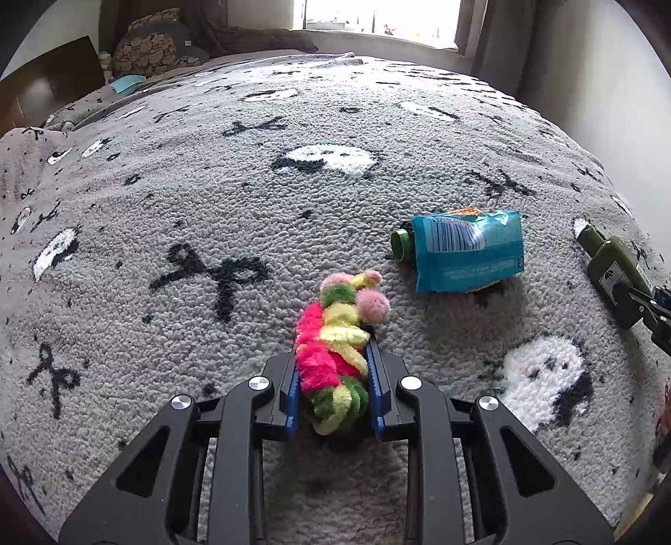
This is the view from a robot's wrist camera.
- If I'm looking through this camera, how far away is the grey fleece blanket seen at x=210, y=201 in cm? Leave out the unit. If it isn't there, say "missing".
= 19
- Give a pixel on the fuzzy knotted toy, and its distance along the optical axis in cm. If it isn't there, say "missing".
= x=336, y=352, 10 centimetres
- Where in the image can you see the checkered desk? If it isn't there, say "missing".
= missing
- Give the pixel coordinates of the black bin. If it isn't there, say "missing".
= missing
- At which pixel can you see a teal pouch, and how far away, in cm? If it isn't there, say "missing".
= x=468, y=250, 12 centimetres
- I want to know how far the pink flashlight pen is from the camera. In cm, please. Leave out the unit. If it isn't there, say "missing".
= missing
